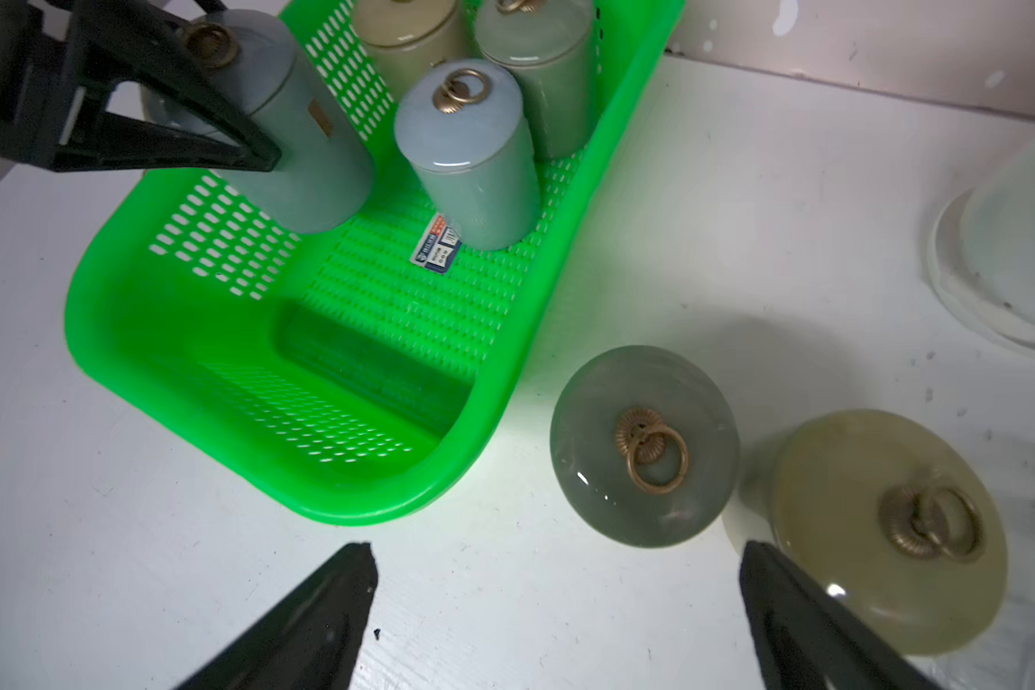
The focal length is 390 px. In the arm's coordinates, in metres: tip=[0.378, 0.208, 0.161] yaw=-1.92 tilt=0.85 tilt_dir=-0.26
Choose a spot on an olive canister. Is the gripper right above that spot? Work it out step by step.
Olive canister: at (644, 445)
Spot straight below the gripper: (580, 530)
Offset right in the picture ≈ 0.029 m
Offset up in the picture ≈ 0.033 m
Picture right, in the arm's axes = (cos(yaw), sin(yaw)) = (cos(-1.92), sin(-1.92)) = (-0.342, -0.940)
Picture up, in the arm's axes = (-sin(yaw), cos(yaw)) = (0.940, -0.342)
Move = offset right × picture right + offset up × picture up = 0.029 × (-0.342, -0.940) + 0.033 × (0.940, -0.342) = (0.021, -0.039) m
New position = tip + move = (0.378, 0.208) + (0.021, -0.039) = (0.399, 0.169) m
Distance to move = √(0.021² + (-0.039)²) = 0.044 m
Lined up (within 0.02 m)? 0.044 ≥ 0.02, so no
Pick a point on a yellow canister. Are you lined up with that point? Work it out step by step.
Yellow canister: at (890, 526)
Spot straight below the gripper: (580, 530)
Offset right in the picture ≈ 0.111 m
Offset up in the picture ≈ 0.007 m
Picture right, in the arm's axes = (cos(yaw), sin(yaw)) = (cos(-1.92), sin(-1.92)) = (-0.342, -0.940)
Picture up, in the arm's axes = (-sin(yaw), cos(yaw)) = (0.940, -0.342)
Move = offset right × picture right + offset up × picture up = 0.111 × (-0.342, -0.940) + 0.007 × (0.940, -0.342) = (-0.031, -0.107) m
New position = tip + move = (0.378, 0.208) + (-0.031, -0.107) = (0.347, 0.101) m
Distance to move = √((-0.031)² + (-0.107)²) = 0.111 m
Lined up (within 0.02 m)? 0.111 ≥ 0.02, so no
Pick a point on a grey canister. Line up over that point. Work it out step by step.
Grey canister: at (298, 149)
Spot straight below the gripper: (580, 530)
Offset right in the picture ≈ -0.145 m
Offset up in the picture ≈ 0.180 m
Picture right, in the arm's axes = (cos(yaw), sin(yaw)) = (cos(-1.92), sin(-1.92)) = (-0.342, -0.940)
Picture up, in the arm's axes = (-sin(yaw), cos(yaw)) = (0.940, -0.342)
Move = offset right × picture right + offset up × picture up = -0.145 × (-0.342, -0.940) + 0.180 × (0.940, -0.342) = (0.219, 0.075) m
New position = tip + move = (0.378, 0.208) + (0.219, 0.075) = (0.597, 0.283) m
Distance to move = √(0.219² + 0.075²) = 0.231 m
Already lined up (within 0.02 m)? 0.231 ≥ 0.02, so no
